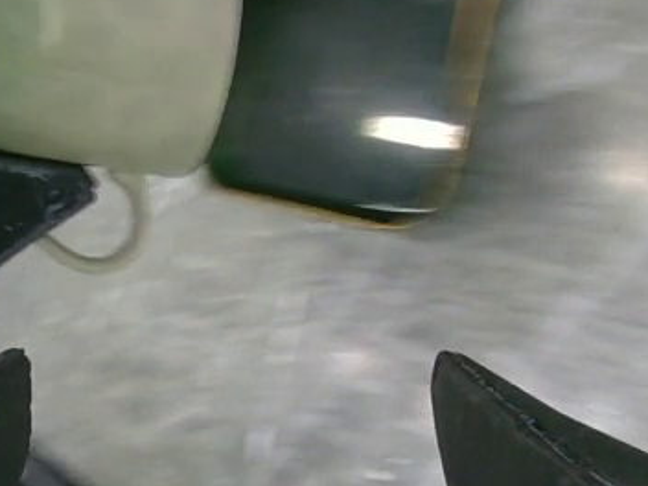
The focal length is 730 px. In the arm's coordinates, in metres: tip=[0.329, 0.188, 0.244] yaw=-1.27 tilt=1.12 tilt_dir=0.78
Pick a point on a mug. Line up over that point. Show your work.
Mug: at (78, 24)
Going straight down, the gripper lands at: (614, 339)
Offset right in the image ≈ -0.061 m
Offset up in the image ≈ 0.089 m
Image right, in the arm's axes = (cos(yaw), sin(yaw)) = (cos(-1.27), sin(-1.27)) = (0.296, -0.955)
Image up, in the arm's axes = (-sin(yaw), cos(yaw)) = (0.955, 0.296)
Move = offset right × image right + offset up × image up = -0.061 × (0.296, -0.955) + 0.089 × (0.955, 0.296) = (0.067, 0.085) m
New position = tip + move = (0.329, 0.188) + (0.067, 0.085) = (0.396, 0.273) m
Distance to move = √(0.067² + 0.085²) = 0.108 m
Lined up already (within 0.02 m)? 0.108 ≥ 0.02, so no
